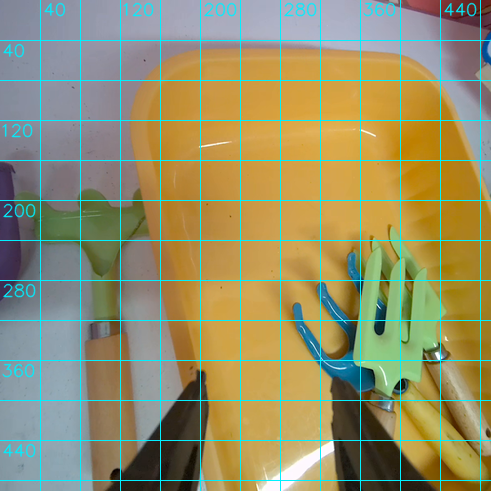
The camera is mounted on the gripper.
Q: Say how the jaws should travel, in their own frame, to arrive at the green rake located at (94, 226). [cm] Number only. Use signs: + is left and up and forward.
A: [11.0, 1.7, 9.9]
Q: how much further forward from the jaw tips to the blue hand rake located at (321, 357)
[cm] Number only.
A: 8.6
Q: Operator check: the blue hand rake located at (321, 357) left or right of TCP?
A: right
